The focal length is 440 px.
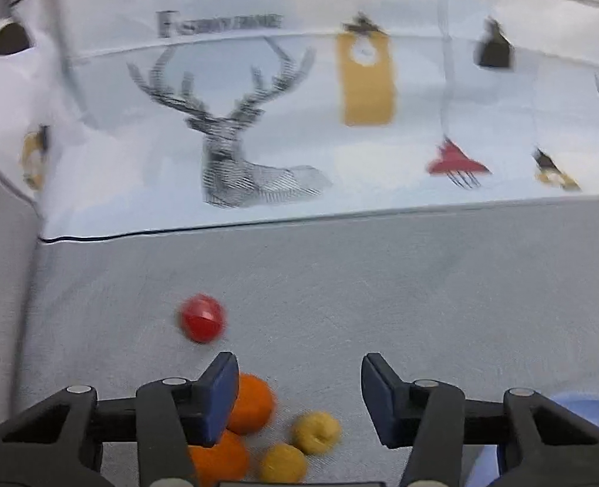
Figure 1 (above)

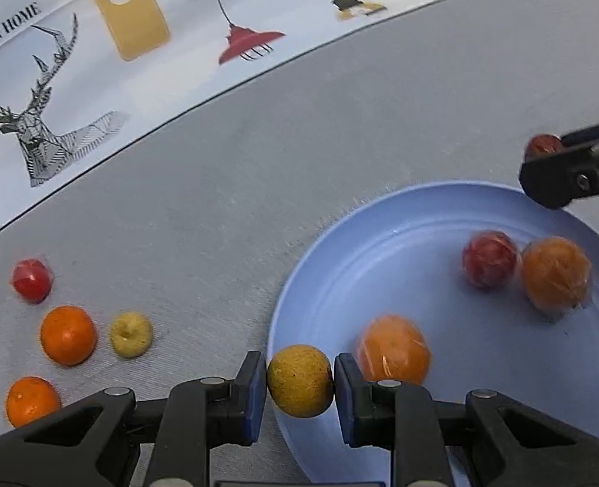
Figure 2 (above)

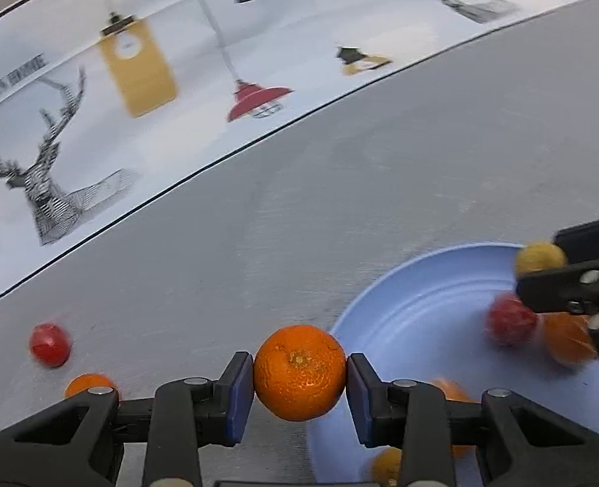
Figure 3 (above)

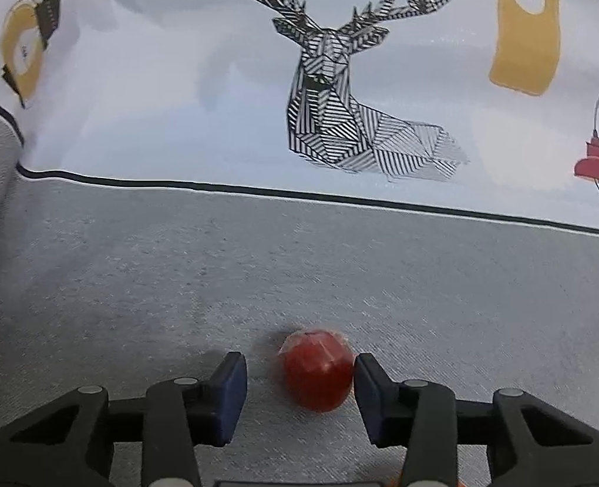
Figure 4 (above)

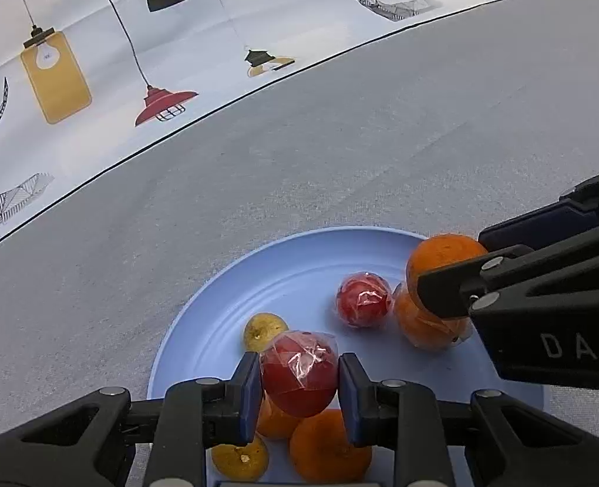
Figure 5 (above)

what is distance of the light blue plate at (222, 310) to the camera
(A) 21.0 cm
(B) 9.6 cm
A
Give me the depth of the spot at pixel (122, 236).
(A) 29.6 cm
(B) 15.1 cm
A
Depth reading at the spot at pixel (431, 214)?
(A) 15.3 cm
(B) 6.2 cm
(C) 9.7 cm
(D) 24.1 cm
D
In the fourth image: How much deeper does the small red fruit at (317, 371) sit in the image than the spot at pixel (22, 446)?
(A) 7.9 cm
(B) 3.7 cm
A
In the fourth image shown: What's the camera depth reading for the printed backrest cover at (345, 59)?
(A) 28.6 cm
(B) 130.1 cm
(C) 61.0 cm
A
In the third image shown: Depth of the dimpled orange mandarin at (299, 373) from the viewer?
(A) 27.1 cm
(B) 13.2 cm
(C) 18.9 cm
B
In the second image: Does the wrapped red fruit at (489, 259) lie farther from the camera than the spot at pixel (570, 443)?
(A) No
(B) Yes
B
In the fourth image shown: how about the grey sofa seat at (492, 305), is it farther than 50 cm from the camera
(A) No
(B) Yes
A
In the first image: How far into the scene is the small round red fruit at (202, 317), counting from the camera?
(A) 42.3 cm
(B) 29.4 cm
B
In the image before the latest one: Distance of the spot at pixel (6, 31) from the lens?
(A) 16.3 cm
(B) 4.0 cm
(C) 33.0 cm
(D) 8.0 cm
A
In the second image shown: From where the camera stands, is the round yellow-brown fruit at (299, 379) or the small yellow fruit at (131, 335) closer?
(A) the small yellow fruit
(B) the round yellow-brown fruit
B
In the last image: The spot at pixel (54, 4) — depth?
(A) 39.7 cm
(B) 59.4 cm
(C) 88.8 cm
A
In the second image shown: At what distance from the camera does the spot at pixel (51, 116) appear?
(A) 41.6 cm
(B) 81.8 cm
A
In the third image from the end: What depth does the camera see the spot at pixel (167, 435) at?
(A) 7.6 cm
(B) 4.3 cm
A
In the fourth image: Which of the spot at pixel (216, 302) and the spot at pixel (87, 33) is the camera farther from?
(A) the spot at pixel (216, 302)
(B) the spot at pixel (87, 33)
B
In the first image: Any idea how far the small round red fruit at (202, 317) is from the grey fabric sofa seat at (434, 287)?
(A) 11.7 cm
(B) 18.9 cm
B
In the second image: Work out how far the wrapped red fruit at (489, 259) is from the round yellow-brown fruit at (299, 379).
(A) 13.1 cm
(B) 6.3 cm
A
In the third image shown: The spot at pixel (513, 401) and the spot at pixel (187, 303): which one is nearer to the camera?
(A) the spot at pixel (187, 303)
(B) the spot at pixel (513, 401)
B
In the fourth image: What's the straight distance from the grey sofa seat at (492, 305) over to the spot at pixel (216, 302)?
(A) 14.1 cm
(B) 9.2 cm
A
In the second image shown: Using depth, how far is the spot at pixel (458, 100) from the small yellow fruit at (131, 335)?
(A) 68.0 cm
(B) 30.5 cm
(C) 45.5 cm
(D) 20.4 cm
B
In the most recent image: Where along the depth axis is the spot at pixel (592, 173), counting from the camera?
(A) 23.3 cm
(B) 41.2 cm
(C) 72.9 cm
A
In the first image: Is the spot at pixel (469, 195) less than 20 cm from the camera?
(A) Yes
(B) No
B
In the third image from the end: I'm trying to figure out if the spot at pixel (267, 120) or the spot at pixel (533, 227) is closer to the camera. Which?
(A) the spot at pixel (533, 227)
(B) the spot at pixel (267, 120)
A
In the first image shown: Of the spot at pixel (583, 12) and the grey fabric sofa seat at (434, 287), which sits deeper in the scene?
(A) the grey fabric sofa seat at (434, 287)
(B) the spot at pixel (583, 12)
B
